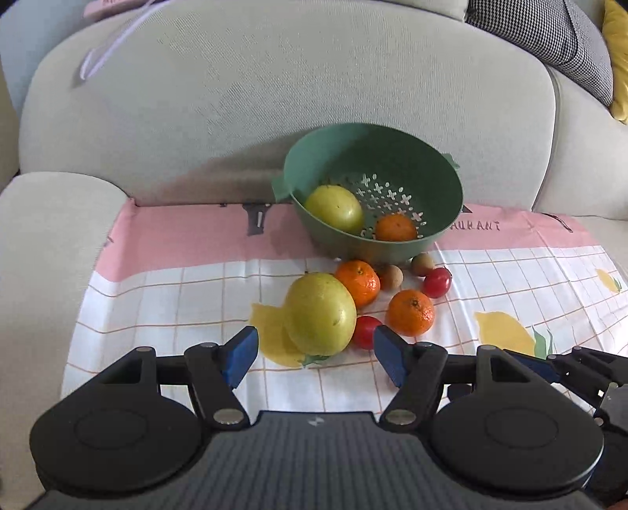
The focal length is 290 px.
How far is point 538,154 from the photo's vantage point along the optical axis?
0.41 metres

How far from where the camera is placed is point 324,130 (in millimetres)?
338

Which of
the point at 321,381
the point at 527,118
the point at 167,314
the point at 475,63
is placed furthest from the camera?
the point at 527,118

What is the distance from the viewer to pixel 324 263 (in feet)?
1.03

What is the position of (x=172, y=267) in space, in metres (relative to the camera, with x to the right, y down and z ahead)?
(-0.163, 0.009, 0.302)

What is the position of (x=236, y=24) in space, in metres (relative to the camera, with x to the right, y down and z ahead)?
(-0.102, -0.299, 0.269)

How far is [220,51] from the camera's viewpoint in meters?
0.28

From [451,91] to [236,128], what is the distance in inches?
12.13

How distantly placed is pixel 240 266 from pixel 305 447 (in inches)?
10.49

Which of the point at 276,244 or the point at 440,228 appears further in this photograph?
the point at 276,244

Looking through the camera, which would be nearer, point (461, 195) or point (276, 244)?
point (461, 195)

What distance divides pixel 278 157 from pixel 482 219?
0.32 meters

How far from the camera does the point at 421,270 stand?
30.1 centimetres

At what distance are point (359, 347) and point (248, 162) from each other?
0.885 feet

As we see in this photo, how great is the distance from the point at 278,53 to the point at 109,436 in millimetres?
388

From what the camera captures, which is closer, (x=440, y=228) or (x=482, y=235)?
(x=440, y=228)

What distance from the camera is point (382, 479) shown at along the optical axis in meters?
0.04

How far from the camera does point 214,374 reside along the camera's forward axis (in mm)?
78

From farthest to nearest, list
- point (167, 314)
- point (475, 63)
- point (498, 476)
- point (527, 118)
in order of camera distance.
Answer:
point (527, 118) > point (475, 63) > point (167, 314) > point (498, 476)

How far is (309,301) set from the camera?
0.23 metres

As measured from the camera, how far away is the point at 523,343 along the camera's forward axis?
0.873ft

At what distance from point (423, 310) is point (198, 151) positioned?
332mm

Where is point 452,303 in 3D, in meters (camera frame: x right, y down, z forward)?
(0.148, 0.047, 0.292)
